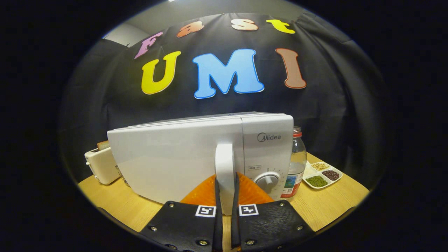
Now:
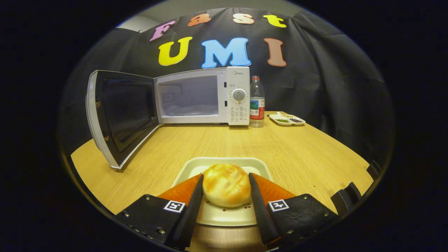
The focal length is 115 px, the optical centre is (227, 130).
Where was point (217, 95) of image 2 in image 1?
hidden
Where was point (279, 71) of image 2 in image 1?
[298, 95]
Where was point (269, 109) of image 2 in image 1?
hidden
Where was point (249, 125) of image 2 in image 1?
hidden
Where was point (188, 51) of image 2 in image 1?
[176, 72]
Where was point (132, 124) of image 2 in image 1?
out of view
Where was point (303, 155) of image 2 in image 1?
out of view
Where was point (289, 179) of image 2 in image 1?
out of view
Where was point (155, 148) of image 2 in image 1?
out of view
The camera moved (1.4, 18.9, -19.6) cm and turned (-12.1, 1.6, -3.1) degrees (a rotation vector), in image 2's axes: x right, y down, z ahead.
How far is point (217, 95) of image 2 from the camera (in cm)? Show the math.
In image 1: hidden, so can't triangulate
Estimated depth ≈ 41.2 cm
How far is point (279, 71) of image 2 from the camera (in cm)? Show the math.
In image 1: (298, 95)
Lens distortion: too large to triangulate
Estimated depth ≈ 63.1 cm
